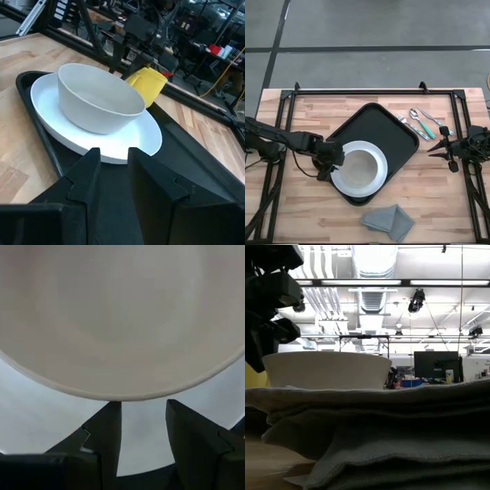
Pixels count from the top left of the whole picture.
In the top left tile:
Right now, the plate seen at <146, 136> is 33 cm from the gripper tips.
